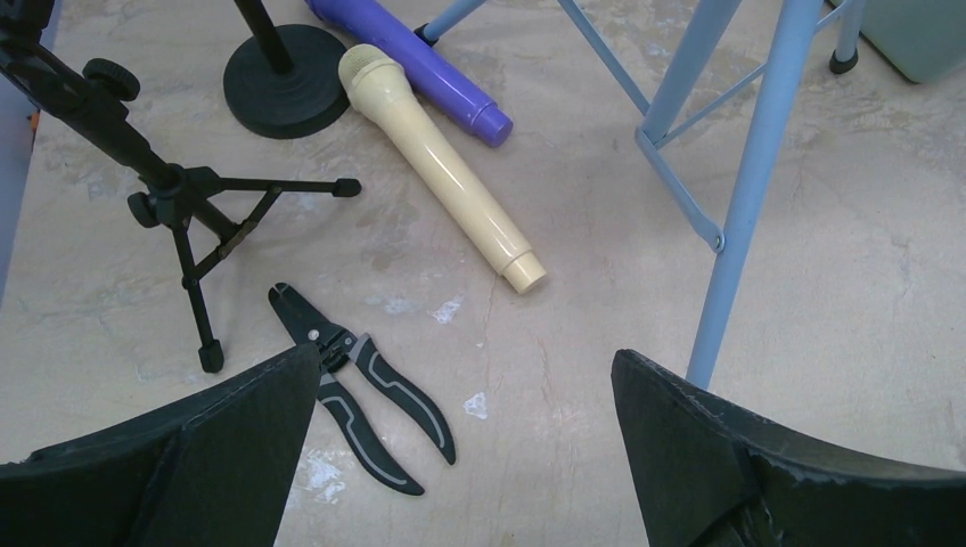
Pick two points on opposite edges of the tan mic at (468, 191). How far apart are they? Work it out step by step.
Actual size ≈ 22.9 cm
Opposite edges: (347, 52), (542, 277)
Size in the image = √((542 − 347)² + (277 − 52)²) = 298 px
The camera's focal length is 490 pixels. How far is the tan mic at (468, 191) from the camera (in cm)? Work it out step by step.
Depth = focal length × actual size / size in the image = 490 × 22.9 / 298 = 37.7 cm
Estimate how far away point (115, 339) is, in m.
0.350
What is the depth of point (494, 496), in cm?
31.6
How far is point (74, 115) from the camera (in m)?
0.216
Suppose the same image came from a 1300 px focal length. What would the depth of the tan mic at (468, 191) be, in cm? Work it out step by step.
Depth = focal length × actual size / size in the image = 1300 × 22.9 / 298 = 99.9 cm
